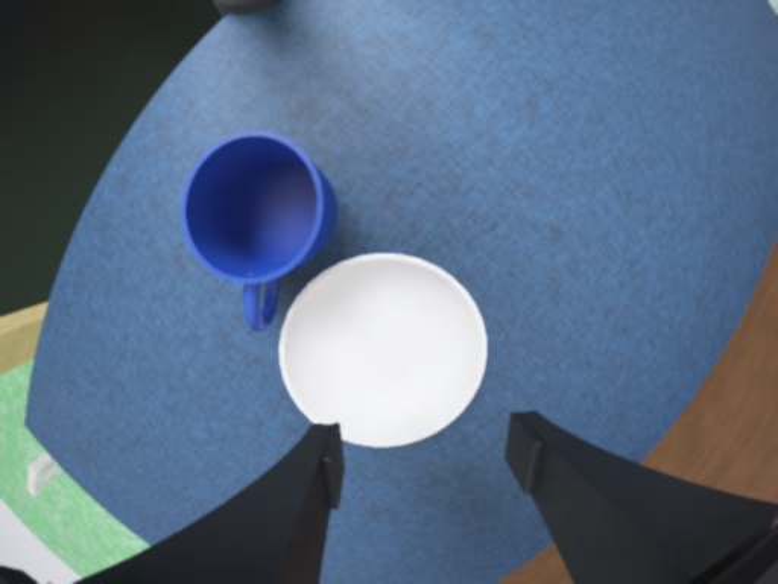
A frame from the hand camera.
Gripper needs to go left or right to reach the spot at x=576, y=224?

Right, as far as I can tell.

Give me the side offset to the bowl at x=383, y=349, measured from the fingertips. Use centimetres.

For the bowl at x=383, y=349: 1.3 centimetres left.

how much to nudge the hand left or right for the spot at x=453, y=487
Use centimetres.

Should be 5.7 centimetres right.

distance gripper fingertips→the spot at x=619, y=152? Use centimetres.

It measures 30.6 centimetres.

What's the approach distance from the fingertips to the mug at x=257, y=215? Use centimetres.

About 15.6 centimetres along the axis.

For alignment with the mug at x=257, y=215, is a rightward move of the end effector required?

no

